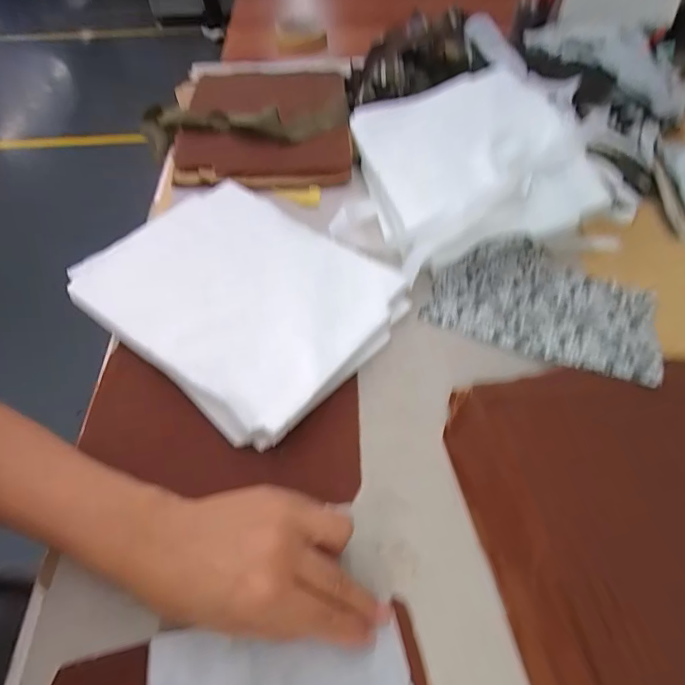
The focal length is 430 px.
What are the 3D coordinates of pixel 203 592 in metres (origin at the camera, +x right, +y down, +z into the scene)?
(-0.071, 0.128, 0.223)

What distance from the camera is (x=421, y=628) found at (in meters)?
0.28

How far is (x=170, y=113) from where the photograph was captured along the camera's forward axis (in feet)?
1.80

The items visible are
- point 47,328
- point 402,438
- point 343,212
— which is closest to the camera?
point 402,438

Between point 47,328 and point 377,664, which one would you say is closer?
point 377,664

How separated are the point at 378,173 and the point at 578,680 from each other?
0.47 meters

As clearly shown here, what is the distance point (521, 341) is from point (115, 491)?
33.4 cm

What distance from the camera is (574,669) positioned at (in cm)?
24.4

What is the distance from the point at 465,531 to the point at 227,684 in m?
0.17

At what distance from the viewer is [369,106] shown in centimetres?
53.3

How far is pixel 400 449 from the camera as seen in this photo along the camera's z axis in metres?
0.33

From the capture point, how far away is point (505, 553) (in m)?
0.28

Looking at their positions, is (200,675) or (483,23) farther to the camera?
(483,23)

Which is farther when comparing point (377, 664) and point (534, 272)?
point (534, 272)

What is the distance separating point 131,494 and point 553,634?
10.36 inches

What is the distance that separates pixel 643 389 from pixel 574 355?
55 mm

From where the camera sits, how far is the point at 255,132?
0.54 metres

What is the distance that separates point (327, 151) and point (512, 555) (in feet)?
1.51

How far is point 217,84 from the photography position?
2.154 feet

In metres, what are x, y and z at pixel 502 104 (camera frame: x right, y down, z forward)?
(0.175, -0.260, 0.475)

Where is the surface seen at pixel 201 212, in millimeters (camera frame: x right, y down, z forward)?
(-144, -132, 442)

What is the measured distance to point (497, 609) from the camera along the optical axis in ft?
0.90

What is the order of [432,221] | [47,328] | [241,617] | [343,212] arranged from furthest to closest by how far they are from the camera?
[47,328]
[343,212]
[432,221]
[241,617]
